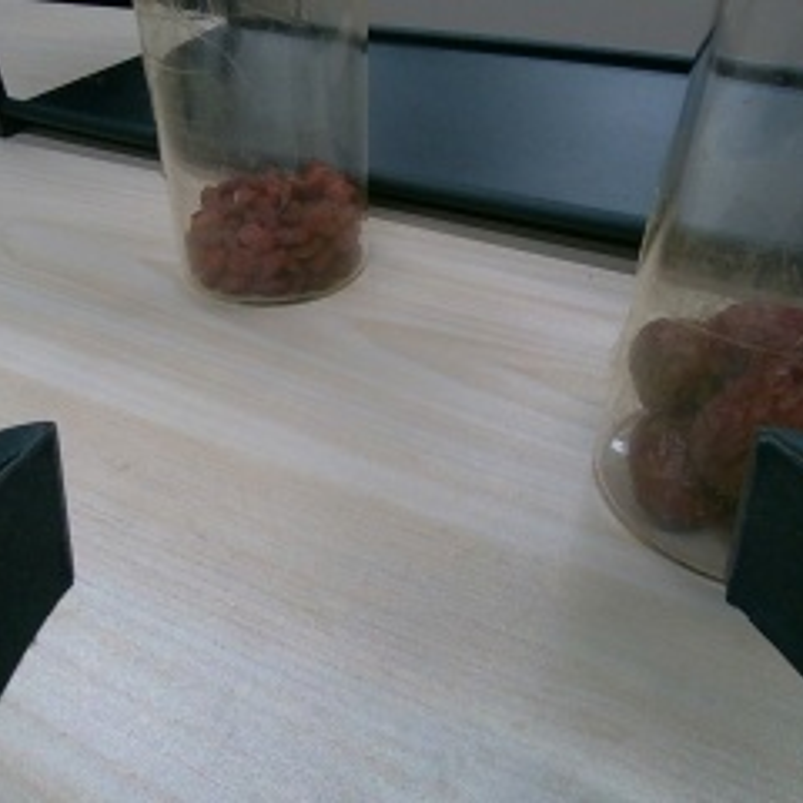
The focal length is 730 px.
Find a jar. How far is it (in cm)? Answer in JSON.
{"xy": [255, 61], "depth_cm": 19.4}
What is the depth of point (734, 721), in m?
0.128
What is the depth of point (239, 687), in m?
0.136
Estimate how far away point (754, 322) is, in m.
0.120
